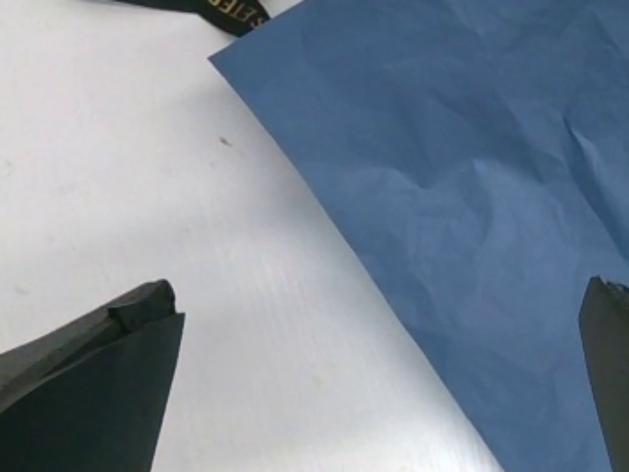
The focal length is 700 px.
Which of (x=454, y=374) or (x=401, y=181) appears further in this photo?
(x=454, y=374)

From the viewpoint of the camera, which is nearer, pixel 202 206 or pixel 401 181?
pixel 401 181

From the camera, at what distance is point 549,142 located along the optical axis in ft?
1.091

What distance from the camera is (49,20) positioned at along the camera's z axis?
0.388m

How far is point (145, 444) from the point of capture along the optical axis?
134mm

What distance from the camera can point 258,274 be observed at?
1.230 feet

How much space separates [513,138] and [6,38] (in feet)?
0.898

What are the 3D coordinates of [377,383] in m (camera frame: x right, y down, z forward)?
(0.034, 0.077, 0.367)

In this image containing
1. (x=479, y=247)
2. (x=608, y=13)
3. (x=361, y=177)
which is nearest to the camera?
(x=361, y=177)

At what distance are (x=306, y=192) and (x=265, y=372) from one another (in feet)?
0.318

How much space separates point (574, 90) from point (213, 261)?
0.206 metres

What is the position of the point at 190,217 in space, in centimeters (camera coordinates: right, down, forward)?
(-6.5, -1.0, 37.9)

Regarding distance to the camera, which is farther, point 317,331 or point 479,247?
point 317,331

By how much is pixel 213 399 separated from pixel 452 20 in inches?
8.98

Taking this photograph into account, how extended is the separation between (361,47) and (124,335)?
228 millimetres

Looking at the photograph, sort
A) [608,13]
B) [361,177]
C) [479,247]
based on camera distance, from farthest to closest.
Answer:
[608,13], [479,247], [361,177]

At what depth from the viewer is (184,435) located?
374 mm

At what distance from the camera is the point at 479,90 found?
0.330 metres

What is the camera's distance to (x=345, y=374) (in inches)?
14.53

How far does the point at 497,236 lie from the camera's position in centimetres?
32.9

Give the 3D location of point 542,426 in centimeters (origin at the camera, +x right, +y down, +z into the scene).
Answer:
(11.4, 9.5, 34.4)

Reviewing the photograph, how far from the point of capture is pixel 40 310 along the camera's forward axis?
38.3 cm
